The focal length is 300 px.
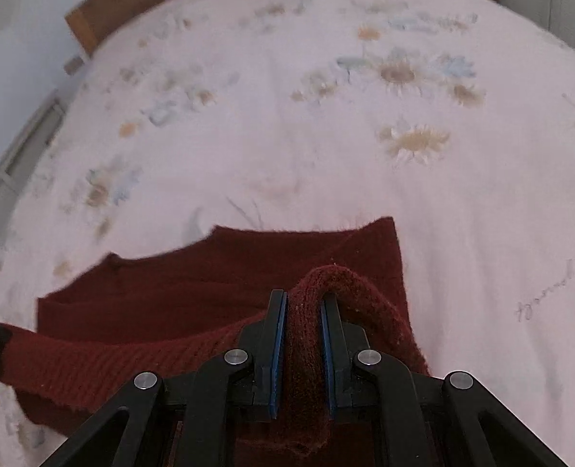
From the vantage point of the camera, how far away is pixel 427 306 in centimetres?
21.5

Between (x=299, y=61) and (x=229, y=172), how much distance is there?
0.928ft

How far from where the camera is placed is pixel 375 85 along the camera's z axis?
0.377 meters

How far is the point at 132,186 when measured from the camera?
1.453 ft

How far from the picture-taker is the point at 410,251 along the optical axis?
0.797 ft

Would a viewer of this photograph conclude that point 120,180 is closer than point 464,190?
No

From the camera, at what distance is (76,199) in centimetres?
51.2

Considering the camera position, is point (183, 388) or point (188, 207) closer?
point (183, 388)

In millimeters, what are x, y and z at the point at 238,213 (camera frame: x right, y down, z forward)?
(-55, -23, 330)

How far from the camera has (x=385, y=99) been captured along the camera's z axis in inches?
13.90

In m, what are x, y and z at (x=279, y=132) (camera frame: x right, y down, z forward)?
(-0.012, -0.135, 0.383)

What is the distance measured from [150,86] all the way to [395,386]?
884 millimetres

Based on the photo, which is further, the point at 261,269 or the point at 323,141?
the point at 323,141

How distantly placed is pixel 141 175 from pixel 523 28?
836mm

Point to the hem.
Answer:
(95,354)

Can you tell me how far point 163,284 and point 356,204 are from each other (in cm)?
21.8

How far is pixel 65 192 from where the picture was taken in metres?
0.556

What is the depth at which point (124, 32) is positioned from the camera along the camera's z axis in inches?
42.08
